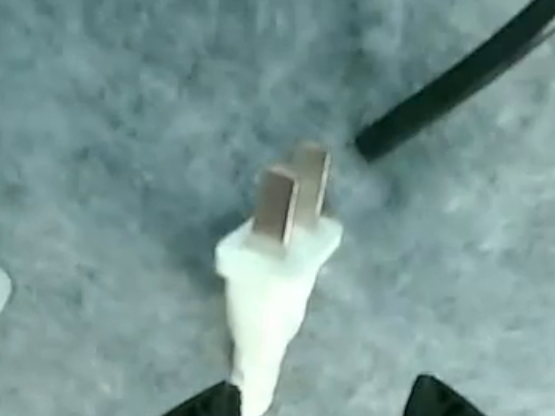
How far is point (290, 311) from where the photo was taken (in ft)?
0.406

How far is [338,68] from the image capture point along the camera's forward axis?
12.1 cm

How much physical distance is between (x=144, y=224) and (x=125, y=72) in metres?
0.027

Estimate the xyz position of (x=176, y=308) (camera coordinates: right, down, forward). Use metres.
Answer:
(-0.019, 0.019, 0.136)

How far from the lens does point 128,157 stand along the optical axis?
12.7cm

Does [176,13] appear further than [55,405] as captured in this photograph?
No

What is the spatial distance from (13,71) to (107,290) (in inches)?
1.62

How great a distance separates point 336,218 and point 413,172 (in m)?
0.016

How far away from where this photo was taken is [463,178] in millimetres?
126

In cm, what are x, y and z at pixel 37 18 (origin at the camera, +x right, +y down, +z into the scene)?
(-3.8, -3.0, 12.0)

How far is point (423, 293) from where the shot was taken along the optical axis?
0.133m

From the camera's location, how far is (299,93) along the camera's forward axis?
12.2 cm

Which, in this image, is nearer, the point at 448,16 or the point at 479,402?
the point at 448,16

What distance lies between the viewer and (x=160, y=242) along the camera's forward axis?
13.2cm

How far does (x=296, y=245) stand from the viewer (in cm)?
12.0

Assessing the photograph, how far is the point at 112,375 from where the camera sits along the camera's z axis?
14.1cm

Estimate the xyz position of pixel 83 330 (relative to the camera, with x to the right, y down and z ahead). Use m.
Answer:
(-0.037, 0.023, 0.138)

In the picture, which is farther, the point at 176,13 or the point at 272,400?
the point at 272,400

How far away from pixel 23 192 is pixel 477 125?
80 mm

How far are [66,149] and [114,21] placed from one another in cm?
2.3

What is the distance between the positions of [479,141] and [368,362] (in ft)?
0.153
